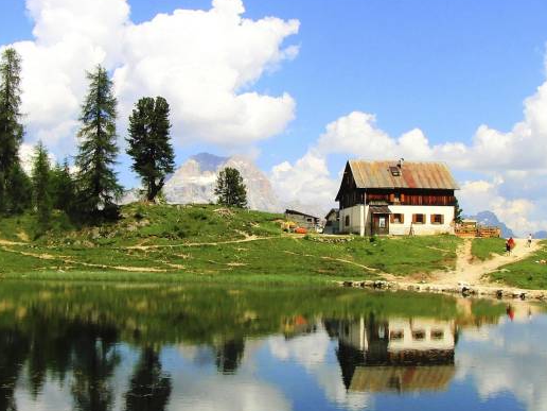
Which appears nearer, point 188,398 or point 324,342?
point 188,398

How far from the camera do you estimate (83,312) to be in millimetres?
43919

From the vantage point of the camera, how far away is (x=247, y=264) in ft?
261

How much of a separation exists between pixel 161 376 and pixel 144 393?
110 inches

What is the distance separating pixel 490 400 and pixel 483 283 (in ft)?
170

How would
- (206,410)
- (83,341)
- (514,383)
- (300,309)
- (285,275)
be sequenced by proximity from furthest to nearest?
(285,275) > (300,309) > (83,341) > (514,383) > (206,410)

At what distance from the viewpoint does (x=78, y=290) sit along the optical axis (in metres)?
59.4

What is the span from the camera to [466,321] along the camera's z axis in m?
43.2

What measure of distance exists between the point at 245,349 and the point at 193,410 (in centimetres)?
1131

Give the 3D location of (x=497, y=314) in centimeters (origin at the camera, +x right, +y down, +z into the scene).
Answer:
(1715, 836, 4740)

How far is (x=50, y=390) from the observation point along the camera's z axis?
2323 cm

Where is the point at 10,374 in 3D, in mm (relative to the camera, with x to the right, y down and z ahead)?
(-10420, 6693, 25427)

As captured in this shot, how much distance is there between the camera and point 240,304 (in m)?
51.1

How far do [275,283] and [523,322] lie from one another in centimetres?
3252

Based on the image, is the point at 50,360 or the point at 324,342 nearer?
the point at 50,360

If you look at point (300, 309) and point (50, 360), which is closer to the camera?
point (50, 360)

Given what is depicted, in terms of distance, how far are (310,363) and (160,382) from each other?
7.32 meters

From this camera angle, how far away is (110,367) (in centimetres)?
2700

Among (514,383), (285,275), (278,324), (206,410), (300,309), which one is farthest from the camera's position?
(285,275)

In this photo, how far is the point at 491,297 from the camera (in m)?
61.1

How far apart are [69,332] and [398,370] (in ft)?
60.8

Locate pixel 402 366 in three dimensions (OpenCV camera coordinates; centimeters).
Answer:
(582, 729, 2818)

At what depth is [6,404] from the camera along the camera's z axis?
839 inches
